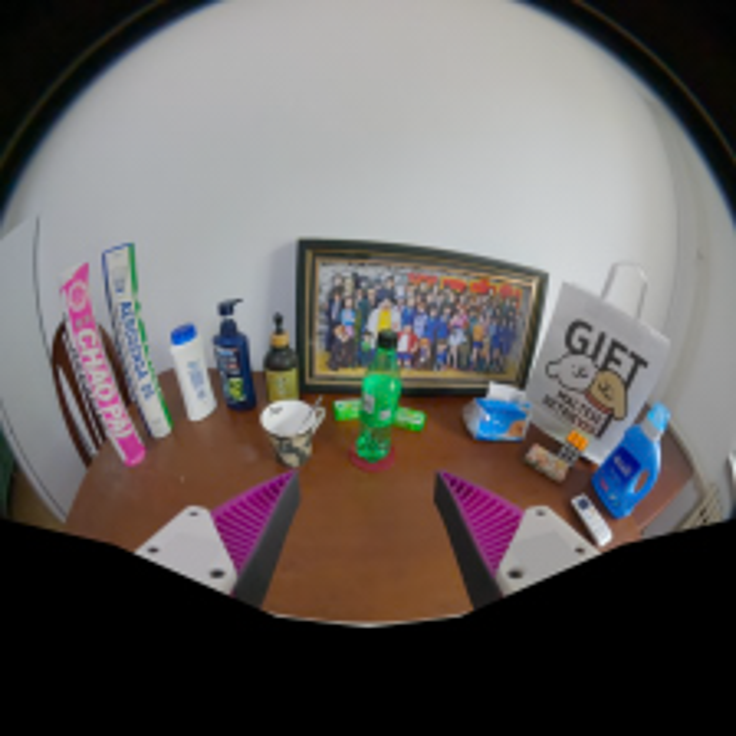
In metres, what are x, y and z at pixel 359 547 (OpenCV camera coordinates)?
(-0.013, 0.267, 0.366)

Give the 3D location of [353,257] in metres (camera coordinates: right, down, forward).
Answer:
(-0.033, -0.232, 0.582)

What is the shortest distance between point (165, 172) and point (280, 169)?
1.052 ft

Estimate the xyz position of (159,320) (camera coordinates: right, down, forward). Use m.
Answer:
(-0.581, -0.129, 0.633)

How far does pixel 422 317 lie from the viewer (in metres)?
0.645

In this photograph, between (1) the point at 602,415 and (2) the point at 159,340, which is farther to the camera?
(2) the point at 159,340

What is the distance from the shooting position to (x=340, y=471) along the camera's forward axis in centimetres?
49.2

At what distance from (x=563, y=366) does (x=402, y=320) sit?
394 mm

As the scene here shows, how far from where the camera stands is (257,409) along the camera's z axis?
24.06 inches

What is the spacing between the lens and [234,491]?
0.419m

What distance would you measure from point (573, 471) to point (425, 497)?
37.0 cm

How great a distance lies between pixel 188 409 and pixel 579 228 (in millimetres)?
1161

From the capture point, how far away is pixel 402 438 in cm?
57.9

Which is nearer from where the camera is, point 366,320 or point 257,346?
point 366,320

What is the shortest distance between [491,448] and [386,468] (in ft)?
0.785

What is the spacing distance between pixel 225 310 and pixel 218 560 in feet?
1.668

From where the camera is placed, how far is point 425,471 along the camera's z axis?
0.506 meters

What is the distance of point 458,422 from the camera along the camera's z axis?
0.633 m

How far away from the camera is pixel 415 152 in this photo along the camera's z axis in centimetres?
51.3

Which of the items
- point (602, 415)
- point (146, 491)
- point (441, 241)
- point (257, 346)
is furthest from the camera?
point (257, 346)

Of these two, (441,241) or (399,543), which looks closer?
(399,543)

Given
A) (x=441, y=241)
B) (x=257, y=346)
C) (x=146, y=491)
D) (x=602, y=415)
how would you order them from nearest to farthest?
1. (x=146, y=491)
2. (x=602, y=415)
3. (x=441, y=241)
4. (x=257, y=346)

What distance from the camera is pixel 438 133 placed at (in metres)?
0.485
